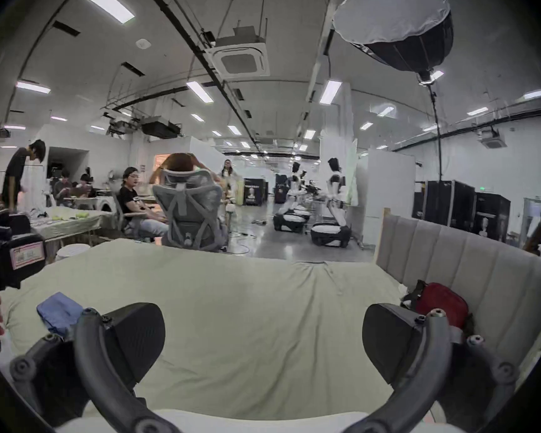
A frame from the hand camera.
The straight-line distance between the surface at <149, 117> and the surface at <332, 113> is 6.73 meters.
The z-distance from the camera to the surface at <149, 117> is 4.98 meters.
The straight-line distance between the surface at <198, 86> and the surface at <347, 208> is 4.44 meters.
